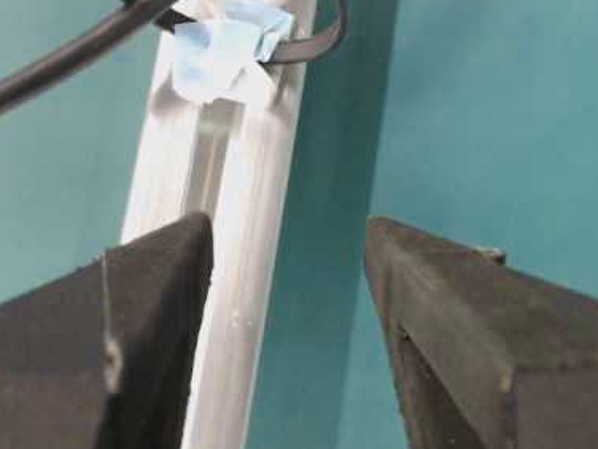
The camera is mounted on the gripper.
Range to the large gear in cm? There isn't a large gear in this view.
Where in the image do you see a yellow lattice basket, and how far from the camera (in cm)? I can't find the yellow lattice basket in this picture.
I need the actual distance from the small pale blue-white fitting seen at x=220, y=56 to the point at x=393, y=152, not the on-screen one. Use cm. The distance is about 5.1 centimetres.
